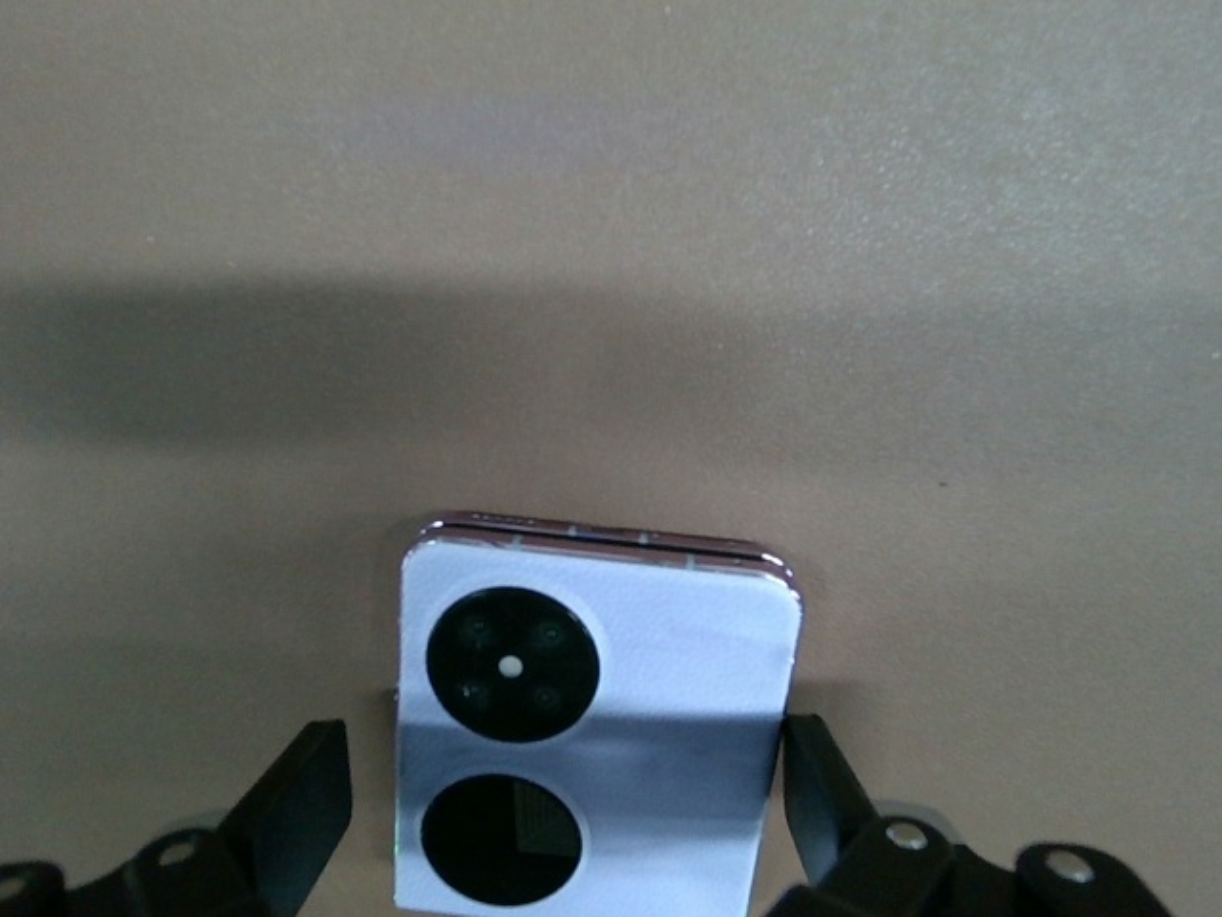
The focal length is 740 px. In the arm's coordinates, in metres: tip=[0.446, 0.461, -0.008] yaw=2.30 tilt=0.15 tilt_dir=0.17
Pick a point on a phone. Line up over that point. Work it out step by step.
Phone: pixel (631, 652)
Where the gripper would land: (567, 730)
Offset right in the image ≈ 0.016 m
Offset up in the image ≈ 0.031 m
Image right, in the arm's axes = (cos(yaw), sin(yaw)) = (cos(2.30), sin(2.30)) = (-0.666, 0.746)
Image up, in the arm's axes = (-sin(yaw), cos(yaw)) = (-0.746, -0.666)
Move = offset right * image right + offset up * image up = 0.016 * (-0.666, 0.746) + 0.031 * (-0.746, -0.666) = (-0.034, -0.009) m
Goal = tip + move = (0.446, 0.461) + (-0.034, -0.009) = (0.412, 0.452) m
Length of the move = sqrt((-0.034)^2 + (-0.009)^2) = 0.035 m
Lined up before the move (within 0.02 m)? 0.035 >= 0.02, so no
